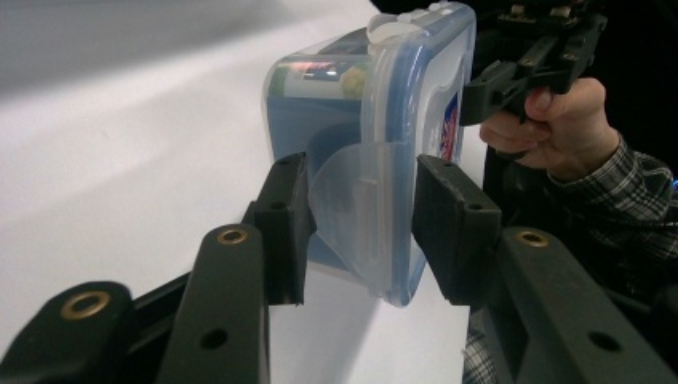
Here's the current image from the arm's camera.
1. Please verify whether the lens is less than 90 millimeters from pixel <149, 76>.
Nope.
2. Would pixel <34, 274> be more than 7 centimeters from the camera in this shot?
Yep.
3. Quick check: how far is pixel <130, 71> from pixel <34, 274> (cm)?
Around 11.1 centimeters.
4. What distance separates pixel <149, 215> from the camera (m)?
Its depth is about 0.144 meters.
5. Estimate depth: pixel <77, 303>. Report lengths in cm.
Its depth is about 5.7 centimeters.
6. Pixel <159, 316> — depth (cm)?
Its depth is about 6.8 centimeters.
